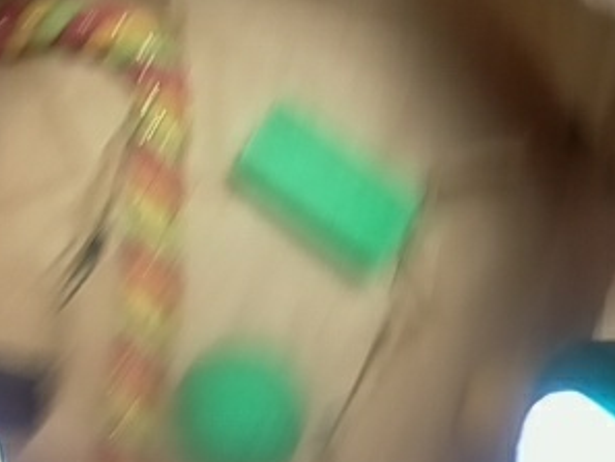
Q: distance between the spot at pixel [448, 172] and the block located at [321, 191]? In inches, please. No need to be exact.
2 inches

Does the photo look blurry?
Yes, the photo looks blurry.

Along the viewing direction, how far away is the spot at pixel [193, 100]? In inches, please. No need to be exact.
9 inches

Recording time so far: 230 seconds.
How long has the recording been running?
The recording has been running for 230 seconds.

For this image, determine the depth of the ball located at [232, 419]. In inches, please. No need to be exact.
9 inches

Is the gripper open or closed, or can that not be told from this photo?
It can't be told, because the gripper's jaws aren't clearly visible.

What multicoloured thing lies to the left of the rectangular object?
A twisted, rope-like strand

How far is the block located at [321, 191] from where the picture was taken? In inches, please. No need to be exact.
9 inches

